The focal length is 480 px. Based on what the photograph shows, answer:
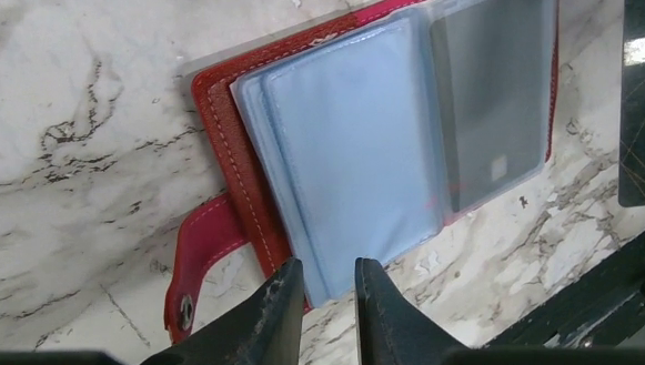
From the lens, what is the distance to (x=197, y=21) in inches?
5.45

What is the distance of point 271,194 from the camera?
0.163 meters

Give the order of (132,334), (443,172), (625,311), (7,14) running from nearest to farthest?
(7,14) < (132,334) < (443,172) < (625,311)

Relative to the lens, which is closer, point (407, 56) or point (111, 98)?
point (111, 98)

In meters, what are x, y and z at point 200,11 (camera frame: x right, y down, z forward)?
(-0.034, -0.047, 0.138)

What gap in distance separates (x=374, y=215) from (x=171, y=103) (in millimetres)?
84

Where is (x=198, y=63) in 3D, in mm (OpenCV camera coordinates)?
(-36, -34, 143)

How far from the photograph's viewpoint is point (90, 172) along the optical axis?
0.139 metres

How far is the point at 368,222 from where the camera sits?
0.606 feet

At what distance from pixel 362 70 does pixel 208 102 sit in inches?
2.02

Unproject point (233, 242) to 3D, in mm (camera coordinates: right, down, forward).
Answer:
(-30, 21, 169)

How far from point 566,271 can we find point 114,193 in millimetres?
280

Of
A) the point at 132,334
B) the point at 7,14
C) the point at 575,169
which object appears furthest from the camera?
the point at 575,169

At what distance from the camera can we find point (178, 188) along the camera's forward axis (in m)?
0.153

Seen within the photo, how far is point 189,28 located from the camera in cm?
13.8

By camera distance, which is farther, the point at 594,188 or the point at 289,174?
the point at 594,188

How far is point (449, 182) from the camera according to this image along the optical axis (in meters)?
0.199

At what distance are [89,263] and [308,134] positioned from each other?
0.077 m

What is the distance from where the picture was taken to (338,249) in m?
0.181

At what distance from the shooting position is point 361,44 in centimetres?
15.7

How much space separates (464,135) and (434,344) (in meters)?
0.129

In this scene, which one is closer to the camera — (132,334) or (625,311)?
(132,334)

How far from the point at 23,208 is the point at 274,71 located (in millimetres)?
78
